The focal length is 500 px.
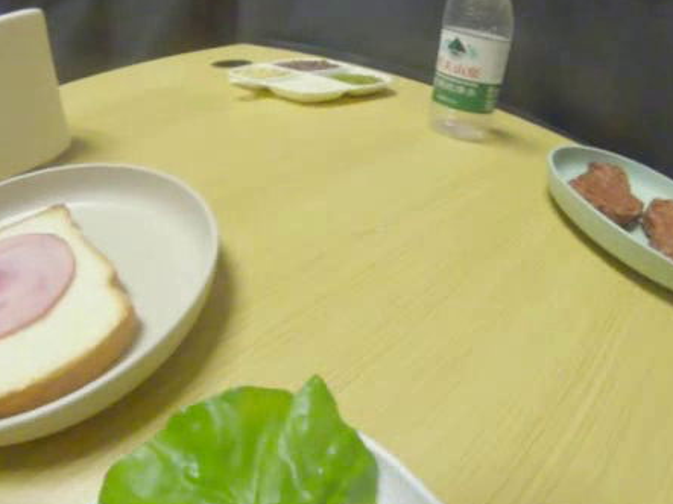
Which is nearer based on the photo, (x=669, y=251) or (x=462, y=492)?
(x=462, y=492)

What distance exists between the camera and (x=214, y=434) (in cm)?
14.4

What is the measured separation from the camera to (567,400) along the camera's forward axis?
219 mm

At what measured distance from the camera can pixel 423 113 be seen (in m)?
0.522

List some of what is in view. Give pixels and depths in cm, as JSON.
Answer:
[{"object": "tabletop", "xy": [521, 384], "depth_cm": 22.6}, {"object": "bread", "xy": [20, 331], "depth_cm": 18.0}, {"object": "leafy greens", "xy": [231, 498], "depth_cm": 13.0}, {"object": "off-white plate", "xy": [157, 233], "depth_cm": 27.2}]

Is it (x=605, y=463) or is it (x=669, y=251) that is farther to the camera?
(x=669, y=251)

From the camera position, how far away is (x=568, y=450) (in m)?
0.194

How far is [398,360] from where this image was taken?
0.771ft

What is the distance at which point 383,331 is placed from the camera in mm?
251

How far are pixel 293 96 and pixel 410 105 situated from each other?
5.01 inches

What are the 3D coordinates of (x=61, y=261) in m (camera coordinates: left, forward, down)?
(0.131, 0.216, -0.002)

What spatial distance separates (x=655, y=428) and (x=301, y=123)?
40.7 cm

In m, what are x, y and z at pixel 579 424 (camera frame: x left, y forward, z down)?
(-0.120, 0.206, 0.086)

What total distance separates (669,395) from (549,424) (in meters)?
0.089

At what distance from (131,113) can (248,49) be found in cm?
35.9

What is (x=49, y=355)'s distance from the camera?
172 millimetres

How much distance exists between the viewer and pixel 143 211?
283mm

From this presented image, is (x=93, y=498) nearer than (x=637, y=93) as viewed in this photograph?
Yes
